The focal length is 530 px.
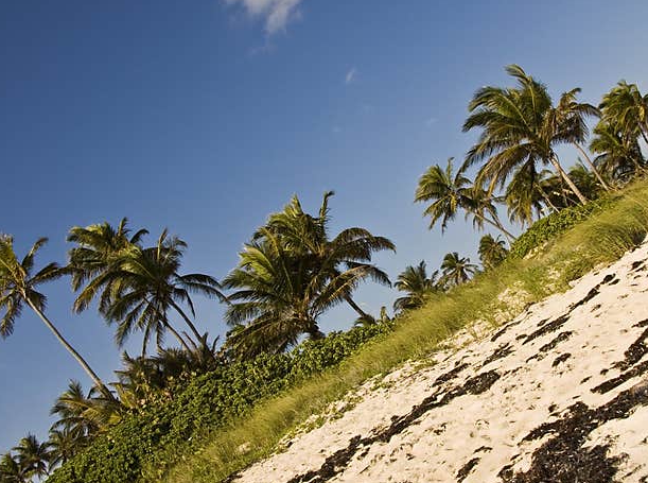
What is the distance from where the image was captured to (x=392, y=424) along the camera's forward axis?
7014mm

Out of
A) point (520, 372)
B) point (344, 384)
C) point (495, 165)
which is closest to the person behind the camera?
point (520, 372)

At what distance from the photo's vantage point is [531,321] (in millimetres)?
8399

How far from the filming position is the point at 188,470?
1105 centimetres

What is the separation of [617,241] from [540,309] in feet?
6.72

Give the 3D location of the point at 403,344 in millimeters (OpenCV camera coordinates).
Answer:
(1766, 2297, 11708)

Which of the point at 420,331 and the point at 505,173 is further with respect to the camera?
the point at 505,173

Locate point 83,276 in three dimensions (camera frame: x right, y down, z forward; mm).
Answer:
(-11384, 1666, 24727)

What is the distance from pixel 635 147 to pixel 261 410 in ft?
122

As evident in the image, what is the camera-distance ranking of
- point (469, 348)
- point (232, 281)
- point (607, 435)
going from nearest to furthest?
point (607, 435) < point (469, 348) < point (232, 281)

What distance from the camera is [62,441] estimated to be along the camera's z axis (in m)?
40.9

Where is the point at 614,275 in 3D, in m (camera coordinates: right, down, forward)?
(4.31, 0.51, 7.83)

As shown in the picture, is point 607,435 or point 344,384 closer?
point 607,435

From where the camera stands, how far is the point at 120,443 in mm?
14019

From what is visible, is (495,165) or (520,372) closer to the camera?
(520,372)

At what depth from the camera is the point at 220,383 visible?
15.0 metres

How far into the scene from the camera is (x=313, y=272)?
21.0 meters

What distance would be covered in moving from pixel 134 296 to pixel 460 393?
19465 mm

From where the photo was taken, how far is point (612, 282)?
24.6 ft

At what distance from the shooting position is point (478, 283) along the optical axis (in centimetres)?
1329

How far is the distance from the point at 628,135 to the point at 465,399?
121 ft

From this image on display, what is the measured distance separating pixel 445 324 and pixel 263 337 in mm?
9889

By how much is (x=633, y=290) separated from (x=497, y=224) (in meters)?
27.6
